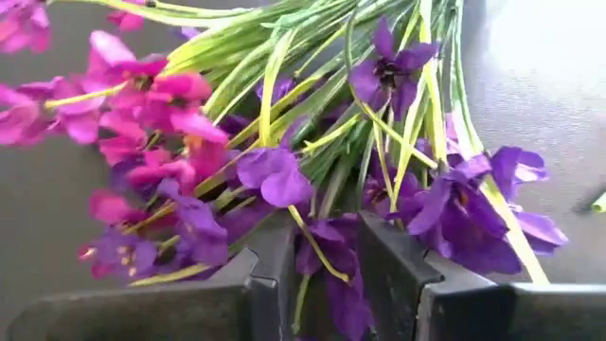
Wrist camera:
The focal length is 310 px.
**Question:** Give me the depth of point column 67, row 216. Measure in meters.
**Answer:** Approximately 0.155 m.

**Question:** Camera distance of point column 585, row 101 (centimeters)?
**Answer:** Approximately 15.9 cm.

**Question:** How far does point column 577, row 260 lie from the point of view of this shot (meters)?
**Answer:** Approximately 0.126 m.

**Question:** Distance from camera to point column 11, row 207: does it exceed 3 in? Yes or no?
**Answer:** Yes.

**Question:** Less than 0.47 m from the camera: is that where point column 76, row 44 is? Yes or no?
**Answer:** Yes.

